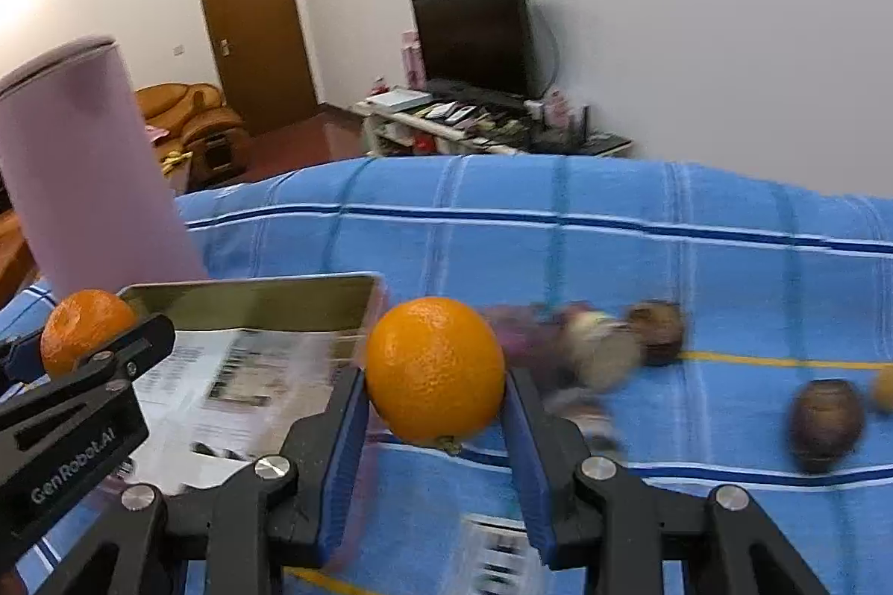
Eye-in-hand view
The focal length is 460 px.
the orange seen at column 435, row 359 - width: 3.5 centimetres
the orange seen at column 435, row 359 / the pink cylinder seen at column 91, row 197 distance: 28.6 centimetres
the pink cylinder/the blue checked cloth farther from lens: the pink cylinder
